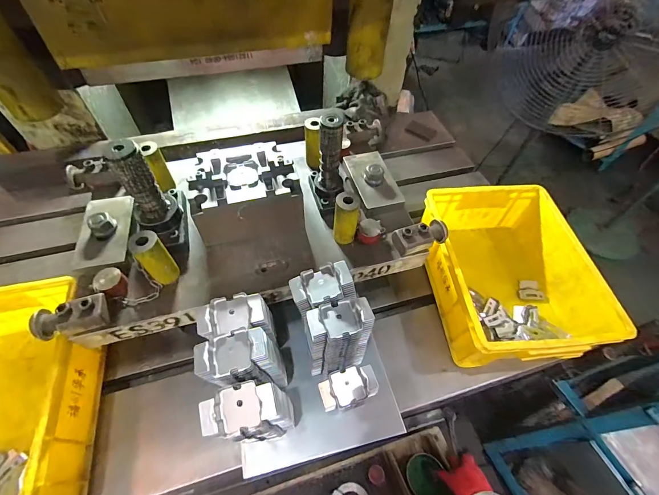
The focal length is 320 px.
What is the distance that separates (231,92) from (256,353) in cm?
112.3

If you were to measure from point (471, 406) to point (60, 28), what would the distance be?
70.77 inches

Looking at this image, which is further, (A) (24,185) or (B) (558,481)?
(B) (558,481)

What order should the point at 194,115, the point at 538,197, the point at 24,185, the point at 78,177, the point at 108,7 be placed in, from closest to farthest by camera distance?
the point at 108,7 < the point at 78,177 < the point at 538,197 < the point at 24,185 < the point at 194,115

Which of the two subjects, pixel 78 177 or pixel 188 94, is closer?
pixel 78 177

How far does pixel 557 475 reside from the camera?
117.8 centimetres

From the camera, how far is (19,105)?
265mm

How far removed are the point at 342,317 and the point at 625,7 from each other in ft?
5.130

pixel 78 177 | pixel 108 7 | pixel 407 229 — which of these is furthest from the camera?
pixel 78 177

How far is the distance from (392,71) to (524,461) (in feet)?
5.004

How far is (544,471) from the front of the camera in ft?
3.968

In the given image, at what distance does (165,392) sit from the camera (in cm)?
55.7

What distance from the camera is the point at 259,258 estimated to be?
1.862 feet

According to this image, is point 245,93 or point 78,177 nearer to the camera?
point 78,177

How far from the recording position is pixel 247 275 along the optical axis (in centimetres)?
54.1

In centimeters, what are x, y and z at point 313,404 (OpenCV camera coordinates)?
(-2.7, 26.9, 55.0)

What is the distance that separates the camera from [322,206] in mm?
613

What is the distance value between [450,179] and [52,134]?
41.77 inches

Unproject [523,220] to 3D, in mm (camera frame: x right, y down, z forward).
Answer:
(456, -62, 754)

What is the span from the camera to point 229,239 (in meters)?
0.589

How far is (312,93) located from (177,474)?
4.007ft

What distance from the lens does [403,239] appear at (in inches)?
21.68

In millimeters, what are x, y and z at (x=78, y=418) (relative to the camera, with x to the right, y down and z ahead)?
(-389, 264, 496)
